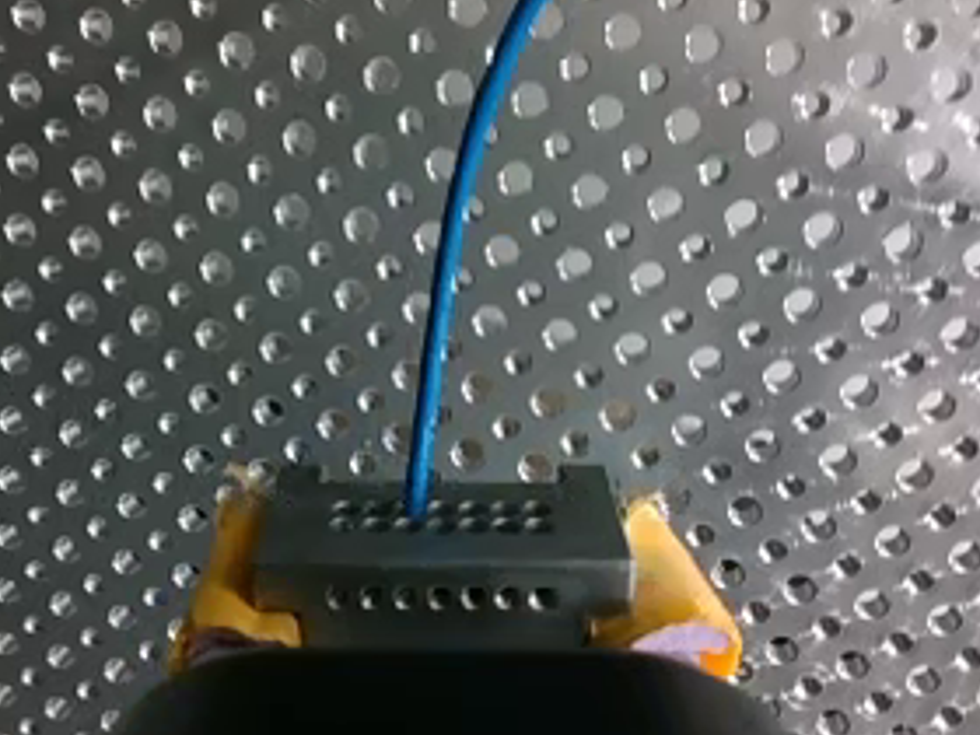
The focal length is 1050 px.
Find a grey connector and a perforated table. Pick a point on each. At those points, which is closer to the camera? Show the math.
Grey connector: pixel (442, 600), depth ≈ 11.9 cm
Perforated table: pixel (908, 299), depth ≈ 27.4 cm
Compare the depths: 11.9 < 27.4
Closer to the camera: grey connector
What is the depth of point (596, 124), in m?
0.274
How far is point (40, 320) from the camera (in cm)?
31.6
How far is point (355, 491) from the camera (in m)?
0.129
